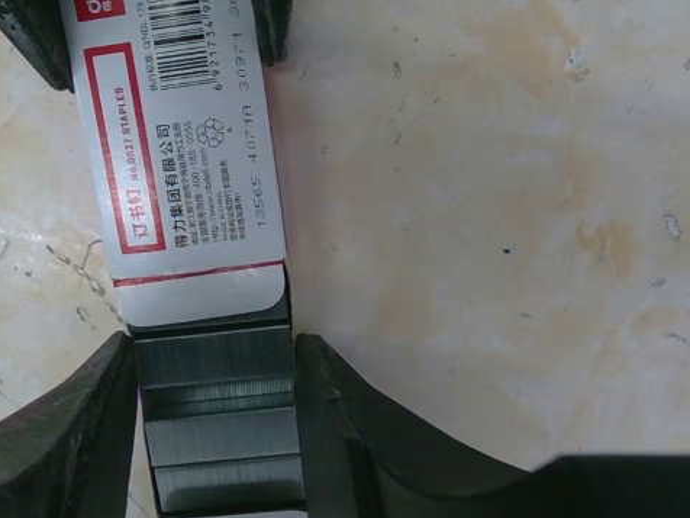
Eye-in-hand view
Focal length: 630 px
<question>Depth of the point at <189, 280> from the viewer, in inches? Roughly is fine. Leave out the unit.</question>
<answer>5</answer>
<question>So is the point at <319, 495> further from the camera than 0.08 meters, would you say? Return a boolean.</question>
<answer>true</answer>
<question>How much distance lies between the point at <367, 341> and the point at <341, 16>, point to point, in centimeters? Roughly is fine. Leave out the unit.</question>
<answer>7</answer>
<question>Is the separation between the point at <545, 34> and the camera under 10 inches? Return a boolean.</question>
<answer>true</answer>
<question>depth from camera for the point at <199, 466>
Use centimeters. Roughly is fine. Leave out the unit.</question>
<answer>15</answer>
